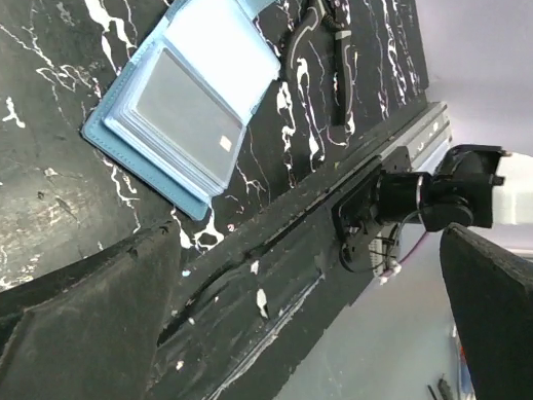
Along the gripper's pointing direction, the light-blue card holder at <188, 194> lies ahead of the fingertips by 10.6 centimeters.
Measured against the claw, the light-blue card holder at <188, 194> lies left.
